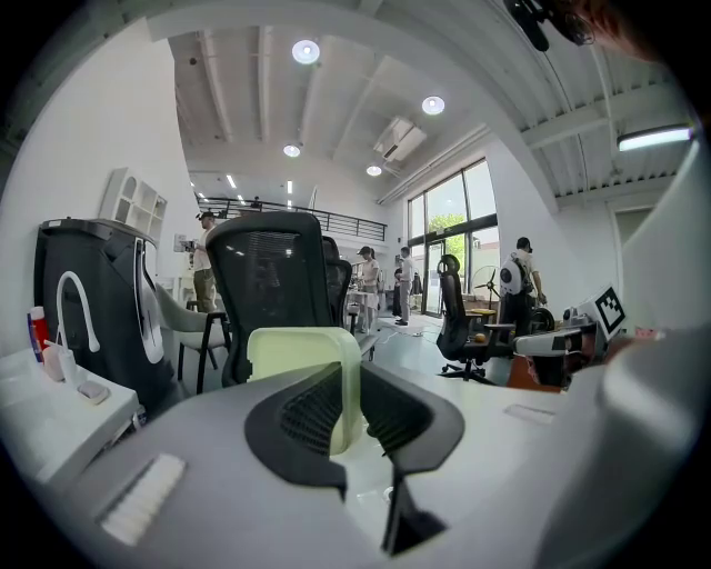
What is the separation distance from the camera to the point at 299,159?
5189mm

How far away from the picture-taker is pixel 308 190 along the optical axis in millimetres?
5712

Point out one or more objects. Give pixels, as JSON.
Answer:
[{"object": "pale block", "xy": [297, 357]}]

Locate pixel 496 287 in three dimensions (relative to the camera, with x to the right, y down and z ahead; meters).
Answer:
(3.160, 0.126, 3.003)

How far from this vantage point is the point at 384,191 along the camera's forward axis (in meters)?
6.494

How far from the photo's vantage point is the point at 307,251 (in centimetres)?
30.0

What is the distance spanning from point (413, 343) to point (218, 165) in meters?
7.732

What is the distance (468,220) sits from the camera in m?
3.980

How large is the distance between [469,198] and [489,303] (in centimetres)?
303.2

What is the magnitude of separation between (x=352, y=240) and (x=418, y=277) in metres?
2.740

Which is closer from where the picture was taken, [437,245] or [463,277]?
[463,277]

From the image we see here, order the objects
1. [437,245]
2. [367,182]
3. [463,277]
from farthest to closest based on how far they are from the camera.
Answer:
1. [367,182]
2. [437,245]
3. [463,277]

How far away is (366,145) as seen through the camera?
4.901m

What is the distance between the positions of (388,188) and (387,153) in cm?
217.8

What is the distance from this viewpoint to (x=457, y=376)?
1.239 meters

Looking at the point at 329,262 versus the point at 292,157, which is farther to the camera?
the point at 292,157

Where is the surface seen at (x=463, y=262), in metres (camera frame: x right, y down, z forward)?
(3.174, -0.530, 4.214)

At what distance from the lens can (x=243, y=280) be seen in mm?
419
